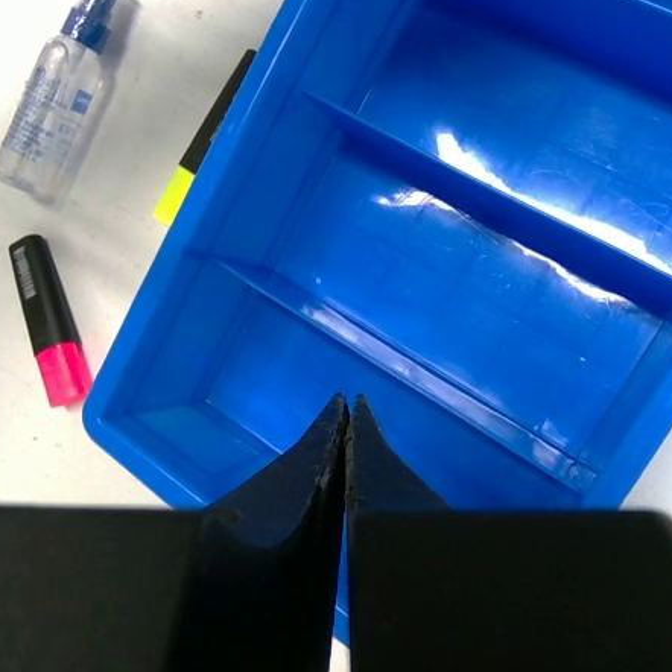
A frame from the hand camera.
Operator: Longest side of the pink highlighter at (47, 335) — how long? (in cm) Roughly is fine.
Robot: Estimated 11 centimeters.
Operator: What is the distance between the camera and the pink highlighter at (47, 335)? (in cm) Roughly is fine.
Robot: It's 35 centimeters away.
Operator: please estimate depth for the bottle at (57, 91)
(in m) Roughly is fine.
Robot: 0.34 meters, roughly.
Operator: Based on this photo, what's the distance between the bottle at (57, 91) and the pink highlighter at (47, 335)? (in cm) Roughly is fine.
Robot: I get 14 centimeters.
